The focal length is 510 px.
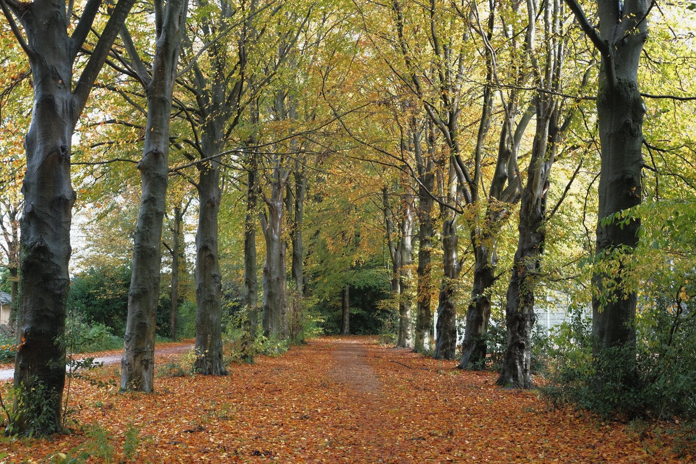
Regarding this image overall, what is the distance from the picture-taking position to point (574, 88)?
981 centimetres

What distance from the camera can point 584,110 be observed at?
12531mm

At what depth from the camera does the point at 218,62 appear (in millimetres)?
12734

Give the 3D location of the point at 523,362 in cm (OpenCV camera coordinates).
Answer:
(398, 297, 1157)

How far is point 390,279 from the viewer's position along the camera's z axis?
2775 cm

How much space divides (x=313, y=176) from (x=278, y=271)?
16.7 feet

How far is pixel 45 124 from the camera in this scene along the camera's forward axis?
5633mm

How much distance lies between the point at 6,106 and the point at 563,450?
1257 centimetres

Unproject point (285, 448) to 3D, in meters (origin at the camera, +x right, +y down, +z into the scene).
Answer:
(-0.75, 2.57, 6.02)

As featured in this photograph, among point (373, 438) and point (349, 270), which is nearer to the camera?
point (373, 438)

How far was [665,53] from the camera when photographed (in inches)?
469

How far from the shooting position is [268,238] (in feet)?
65.5

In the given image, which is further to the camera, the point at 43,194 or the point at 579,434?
the point at 579,434

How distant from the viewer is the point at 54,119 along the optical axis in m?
5.68

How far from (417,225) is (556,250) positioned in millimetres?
11916

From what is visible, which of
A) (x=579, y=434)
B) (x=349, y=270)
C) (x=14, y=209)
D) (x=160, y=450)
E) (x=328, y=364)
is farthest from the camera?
(x=349, y=270)

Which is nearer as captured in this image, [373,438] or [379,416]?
[373,438]

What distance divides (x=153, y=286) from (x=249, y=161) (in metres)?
7.79

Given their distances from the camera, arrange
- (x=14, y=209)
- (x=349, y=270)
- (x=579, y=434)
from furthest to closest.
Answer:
(x=349, y=270) > (x=14, y=209) > (x=579, y=434)

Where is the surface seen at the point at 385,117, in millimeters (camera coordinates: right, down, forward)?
(1352, -4101, 18281)

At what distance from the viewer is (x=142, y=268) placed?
356 inches

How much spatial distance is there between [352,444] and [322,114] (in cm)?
1447

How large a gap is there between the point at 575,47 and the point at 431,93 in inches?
146
